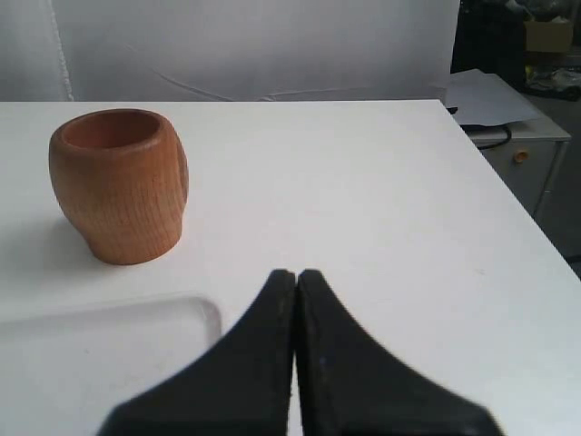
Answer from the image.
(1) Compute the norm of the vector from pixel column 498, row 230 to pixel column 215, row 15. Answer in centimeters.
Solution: 55.8 centimeters
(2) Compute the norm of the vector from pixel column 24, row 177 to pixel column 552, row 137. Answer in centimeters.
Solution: 104.7 centimeters
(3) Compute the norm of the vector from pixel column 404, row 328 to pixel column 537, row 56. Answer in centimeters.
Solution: 358.7 centimeters
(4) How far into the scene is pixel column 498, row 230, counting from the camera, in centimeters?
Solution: 43.4 centimeters
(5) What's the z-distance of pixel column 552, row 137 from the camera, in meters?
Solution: 1.033 meters
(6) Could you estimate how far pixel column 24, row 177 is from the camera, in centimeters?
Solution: 50.0 centimeters
